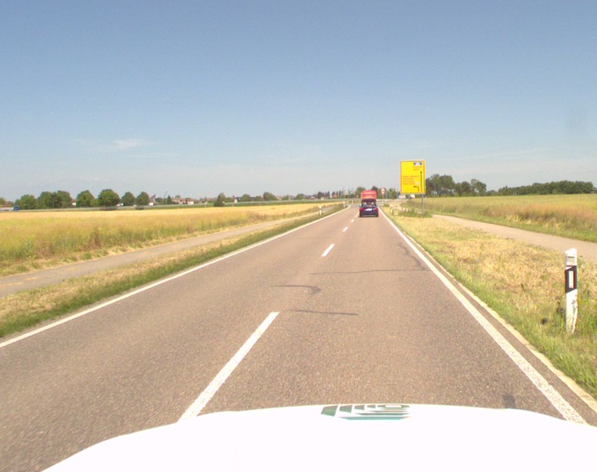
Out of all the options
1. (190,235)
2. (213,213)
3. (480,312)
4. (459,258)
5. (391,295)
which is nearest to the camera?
(480,312)

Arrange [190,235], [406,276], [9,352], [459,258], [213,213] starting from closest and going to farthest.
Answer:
[9,352] → [406,276] → [459,258] → [190,235] → [213,213]

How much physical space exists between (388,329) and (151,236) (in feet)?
81.8

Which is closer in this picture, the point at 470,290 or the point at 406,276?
the point at 470,290

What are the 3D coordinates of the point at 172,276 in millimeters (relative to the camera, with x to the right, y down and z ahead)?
(-2646, 838, 12163)

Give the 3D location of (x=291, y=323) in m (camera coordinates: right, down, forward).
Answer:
(-0.04, 1.07, 6.99)

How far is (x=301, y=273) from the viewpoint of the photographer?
38.4 ft

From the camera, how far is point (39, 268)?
17.5m

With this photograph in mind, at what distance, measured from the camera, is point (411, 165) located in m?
48.1

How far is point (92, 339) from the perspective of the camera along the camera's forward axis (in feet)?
21.9

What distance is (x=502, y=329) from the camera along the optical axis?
6111 mm

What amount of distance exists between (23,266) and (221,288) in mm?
9552

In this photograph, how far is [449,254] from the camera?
1415cm

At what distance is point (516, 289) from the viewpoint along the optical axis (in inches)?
335

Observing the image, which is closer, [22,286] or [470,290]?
[470,290]

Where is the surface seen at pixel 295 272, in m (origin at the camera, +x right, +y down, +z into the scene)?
(-0.01, 0.76, 11.94)

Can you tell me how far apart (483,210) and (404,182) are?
7680mm

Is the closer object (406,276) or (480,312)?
(480,312)

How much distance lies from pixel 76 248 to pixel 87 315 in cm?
1532

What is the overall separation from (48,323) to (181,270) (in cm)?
579

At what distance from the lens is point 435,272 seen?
1112cm

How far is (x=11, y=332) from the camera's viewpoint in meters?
7.43

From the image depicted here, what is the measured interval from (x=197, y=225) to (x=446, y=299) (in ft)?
101
